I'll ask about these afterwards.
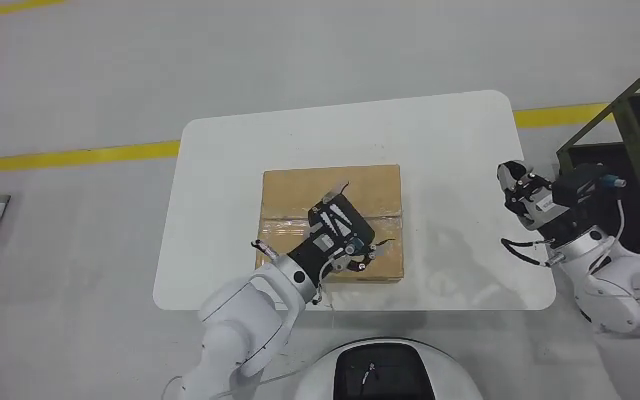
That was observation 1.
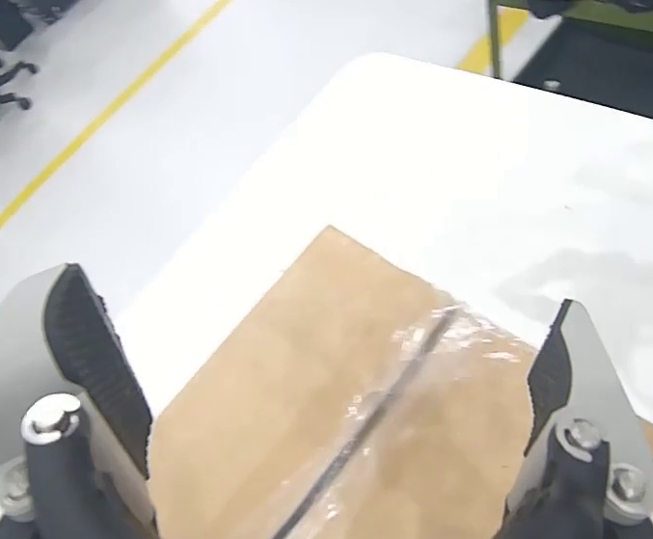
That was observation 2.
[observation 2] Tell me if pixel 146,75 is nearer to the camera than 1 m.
nope
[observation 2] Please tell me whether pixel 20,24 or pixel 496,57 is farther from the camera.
pixel 20,24
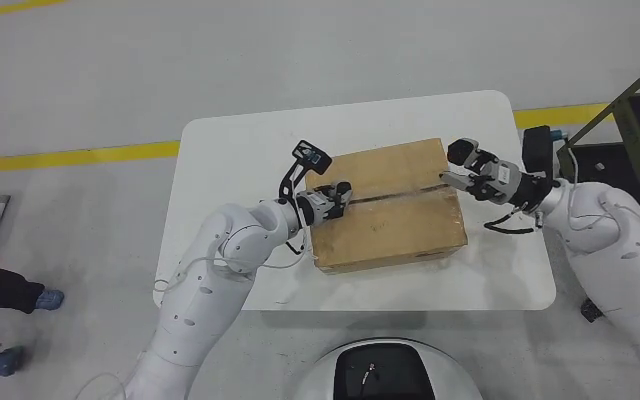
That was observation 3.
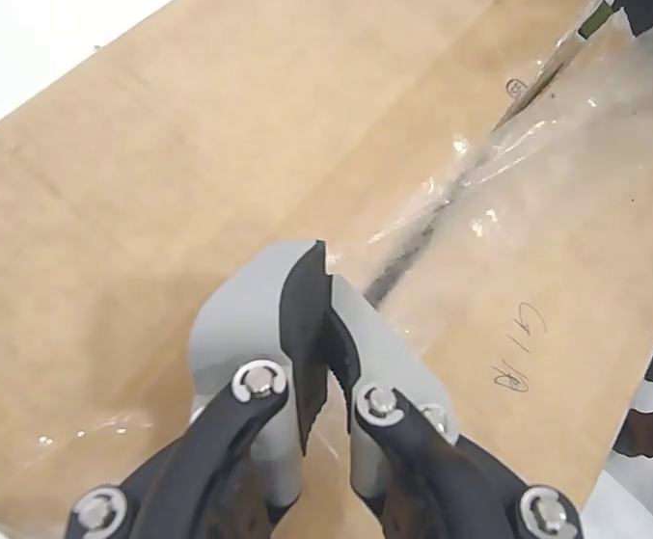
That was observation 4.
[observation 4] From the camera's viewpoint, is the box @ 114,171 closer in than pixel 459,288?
yep
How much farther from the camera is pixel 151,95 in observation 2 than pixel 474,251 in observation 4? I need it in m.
1.93
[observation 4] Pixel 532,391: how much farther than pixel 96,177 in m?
0.03
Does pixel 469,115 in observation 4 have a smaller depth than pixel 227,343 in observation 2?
yep
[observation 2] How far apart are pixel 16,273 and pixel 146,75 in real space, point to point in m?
1.10
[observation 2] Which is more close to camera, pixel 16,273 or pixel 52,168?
pixel 16,273
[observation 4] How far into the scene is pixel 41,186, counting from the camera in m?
0.14
